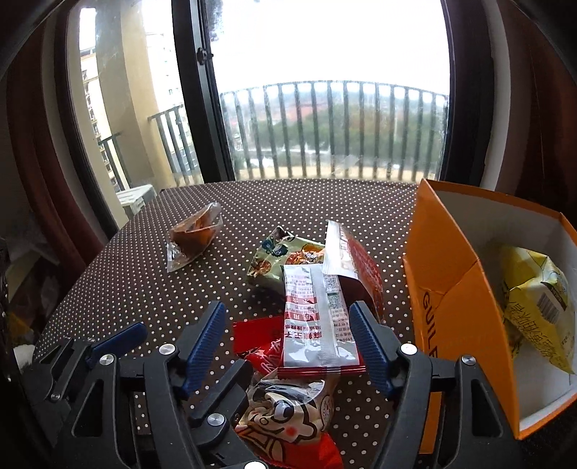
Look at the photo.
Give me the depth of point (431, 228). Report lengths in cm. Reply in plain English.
Depth: 16.4cm.
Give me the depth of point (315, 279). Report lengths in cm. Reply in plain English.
Depth: 19.0cm.
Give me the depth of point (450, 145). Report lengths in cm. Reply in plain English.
Depth: 45.3cm.
